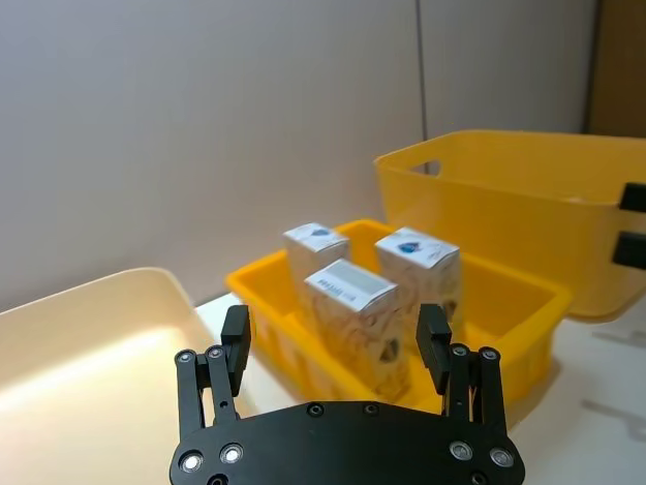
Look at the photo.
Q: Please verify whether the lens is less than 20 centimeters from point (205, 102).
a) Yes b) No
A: b) No
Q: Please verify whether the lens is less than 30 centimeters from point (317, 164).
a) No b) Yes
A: a) No
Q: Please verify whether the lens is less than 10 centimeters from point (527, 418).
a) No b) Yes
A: a) No
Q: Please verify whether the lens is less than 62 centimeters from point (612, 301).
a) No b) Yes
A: b) Yes
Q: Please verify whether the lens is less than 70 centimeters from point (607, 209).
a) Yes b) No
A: a) Yes
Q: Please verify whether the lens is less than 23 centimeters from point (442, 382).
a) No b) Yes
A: b) Yes
